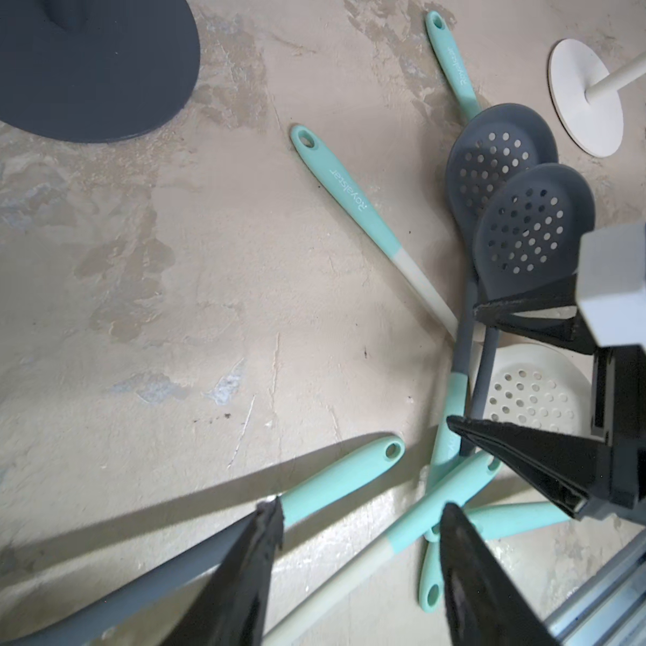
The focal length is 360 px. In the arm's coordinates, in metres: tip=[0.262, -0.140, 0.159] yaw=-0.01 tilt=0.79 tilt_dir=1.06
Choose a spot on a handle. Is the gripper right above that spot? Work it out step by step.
Handle: at (440, 36)
Where the gripper would land: (259, 446)
Gap right in the picture ≈ 0.142 m
Gap up in the picture ≈ 0.328 m
Picture right, in the arm's axes = (cos(yaw), sin(yaw)) = (cos(-0.01), sin(-0.01)) = (1.000, -0.010)
Picture up, in the arm's axes = (-sin(yaw), cos(yaw)) = (0.010, 1.000)
Move = gap right * picture right + gap up * picture up = 0.142 * (1.000, -0.010) + 0.328 * (0.010, 1.000) = (0.145, 0.327) m
Target = tip + move = (0.262, -0.140) + (0.145, 0.327) = (0.407, 0.187) m
Distance to move = sqrt(0.145^2 + 0.327^2) = 0.358 m
Lined up (within 0.02 m)? 0.358 >= 0.02, so no
